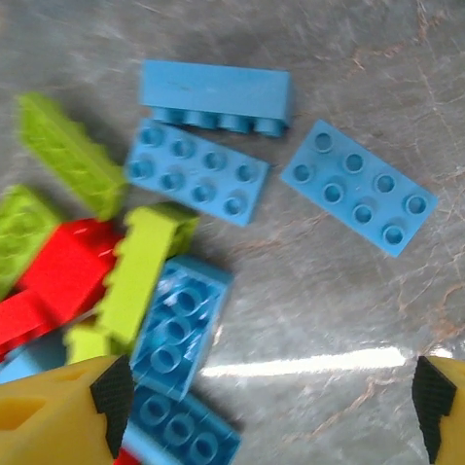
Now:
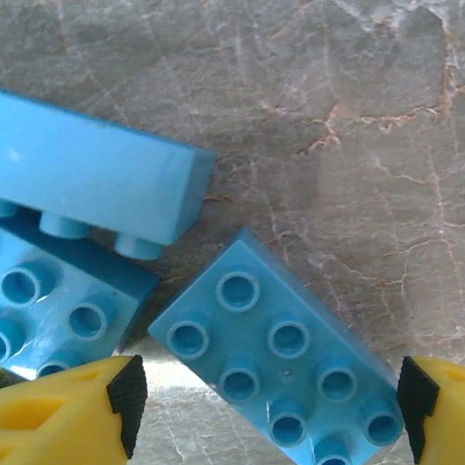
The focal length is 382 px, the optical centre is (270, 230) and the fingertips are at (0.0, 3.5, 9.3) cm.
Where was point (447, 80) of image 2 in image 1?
[421, 19]
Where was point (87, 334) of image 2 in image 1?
[245, 180]
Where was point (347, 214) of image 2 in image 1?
[375, 109]
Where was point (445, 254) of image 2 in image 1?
[439, 122]
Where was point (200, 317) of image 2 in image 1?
[306, 161]
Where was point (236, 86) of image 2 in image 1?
[302, 50]
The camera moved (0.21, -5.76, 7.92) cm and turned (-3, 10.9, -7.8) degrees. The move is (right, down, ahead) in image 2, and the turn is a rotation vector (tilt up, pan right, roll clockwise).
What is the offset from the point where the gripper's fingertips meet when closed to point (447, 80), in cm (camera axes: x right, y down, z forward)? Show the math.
In image 1: (421, 19)
Lens distortion: small
With the camera's turn undone = (421, 19) rotated by (3, -10.9, 7.8) degrees = (372, 23)
Disparity in x = 372 - 447 = -75 px
Pixels from centre = 372 - 270 = 102 px
Depth = (focal length * move right - pixels from centre * move ahead) / disparity = (382 * 0.21 - 102 * 7.92) / (-75) = (80.22 - 807.84) / (-75) = -727.62 / (-75) = 9.7 cm
Right of the camera = (x - centre x) * depth / focal length = (447 - 270) * 9.7 / 382 = 4.5 cm
Down from the camera = (y - centre y) * depth / focal length = (80 - 230) * 9.7 / 382 = -3.8 cm
From the fingertips = (right, down, depth) - fingertips = (4.5, -3.8, 9.7) - (0.0, 3.5, 9.3) = (4.5, -7.3, 0.4) cm
Between the fingers? no
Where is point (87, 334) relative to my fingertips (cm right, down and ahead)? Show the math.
In image 1: (245, 180)
Lens distortion: small
With the camera's turn undone = (245, 180) rotated by (3, -10.9, 7.8) degrees = (179, 150)
Disparity in y = 150 - 334 = -184 px
Pixels from centre = 150 - 230 = -80 px
Depth = (focal length * move down - pixels from centre * move ahead) / disparity = (382 * (-5.76) - (-80) * 7.92) / (-184) = (-2200.32 - (-633.6)) / (-184) = -1566.72 / (-184) = 8.5 cm
Right of the camera = (x - centre x) * depth / focal length = (87 - 270) * 8.5 / 382 = -4.1 cm
Down from the camera = (y - centre y) * depth / focal length = (334 - 230) * 8.5 / 382 = 2.3 cm
From the fingertips = (right, down, depth) - fingertips = (-4.1, 2.3, 8.5) - (0.0, 3.5, 9.3) = (-4.1, -1.2, -0.8) cm
Between the fingers? maybe
